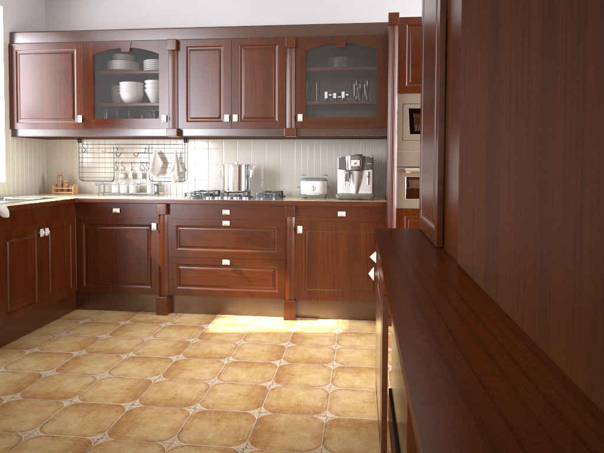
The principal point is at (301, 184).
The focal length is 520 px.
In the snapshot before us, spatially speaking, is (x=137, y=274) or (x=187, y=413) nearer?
(x=187, y=413)

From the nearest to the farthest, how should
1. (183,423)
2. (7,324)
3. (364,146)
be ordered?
(183,423)
(7,324)
(364,146)

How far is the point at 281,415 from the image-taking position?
2.19 m

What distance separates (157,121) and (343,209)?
58.3 inches

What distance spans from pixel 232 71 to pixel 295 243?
1.29 metres

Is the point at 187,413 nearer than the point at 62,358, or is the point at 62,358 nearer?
the point at 187,413

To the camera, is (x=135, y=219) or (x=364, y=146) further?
(x=364, y=146)

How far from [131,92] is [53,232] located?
3.66 feet

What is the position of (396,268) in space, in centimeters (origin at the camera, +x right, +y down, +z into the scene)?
(23, 21, 129)

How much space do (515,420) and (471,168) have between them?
0.92 meters

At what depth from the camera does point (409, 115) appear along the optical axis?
11.3 ft

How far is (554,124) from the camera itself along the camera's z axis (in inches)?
52.6

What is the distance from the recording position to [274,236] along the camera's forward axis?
3578 mm

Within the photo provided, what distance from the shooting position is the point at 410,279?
1160 millimetres

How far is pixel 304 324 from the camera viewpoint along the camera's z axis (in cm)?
344

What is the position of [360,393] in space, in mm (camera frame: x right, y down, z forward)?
(271, 963, 2410)

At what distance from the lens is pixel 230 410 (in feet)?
7.34

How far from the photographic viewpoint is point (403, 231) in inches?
79.3

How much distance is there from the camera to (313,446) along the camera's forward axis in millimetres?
1949

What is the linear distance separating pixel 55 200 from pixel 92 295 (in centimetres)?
78

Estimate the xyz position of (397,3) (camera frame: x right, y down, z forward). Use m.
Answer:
(0.73, -1.38, 3.99)

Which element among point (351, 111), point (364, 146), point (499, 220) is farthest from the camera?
point (364, 146)

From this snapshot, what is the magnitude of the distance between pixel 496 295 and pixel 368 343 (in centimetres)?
184
